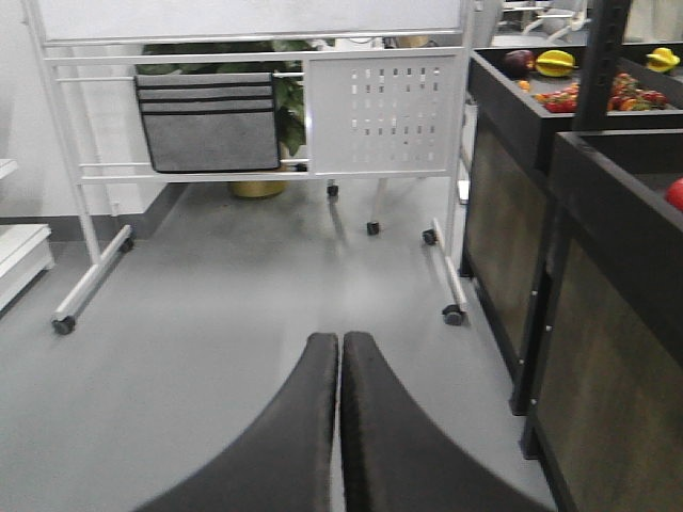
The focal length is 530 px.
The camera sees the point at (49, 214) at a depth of 2.20 m.
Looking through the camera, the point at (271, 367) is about 1.51 m away.
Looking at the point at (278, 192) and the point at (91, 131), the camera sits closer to the point at (91, 131).
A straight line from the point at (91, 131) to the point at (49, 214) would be 0.45 m long.
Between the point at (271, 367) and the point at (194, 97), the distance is 0.83 m.
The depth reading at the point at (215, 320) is 1.71 m.
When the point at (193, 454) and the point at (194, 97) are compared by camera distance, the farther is the point at (194, 97).
